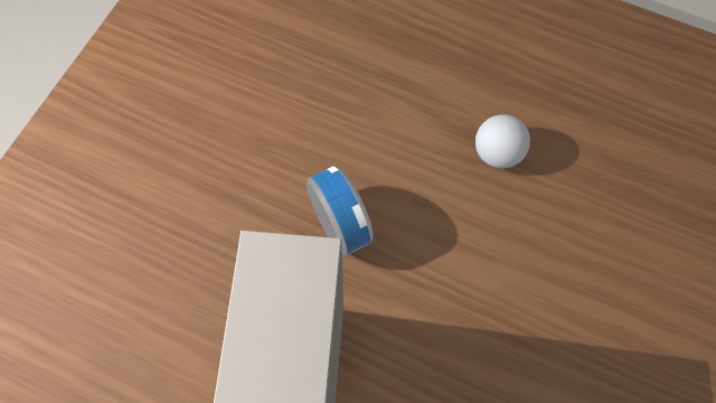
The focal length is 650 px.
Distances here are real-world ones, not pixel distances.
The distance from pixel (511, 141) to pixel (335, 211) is 20 centimeters.
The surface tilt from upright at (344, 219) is 58 degrees.
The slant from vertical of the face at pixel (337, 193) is 87 degrees.
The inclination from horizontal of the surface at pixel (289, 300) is 0 degrees.
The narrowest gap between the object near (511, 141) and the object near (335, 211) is 15 centimeters.
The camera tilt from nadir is 22 degrees.
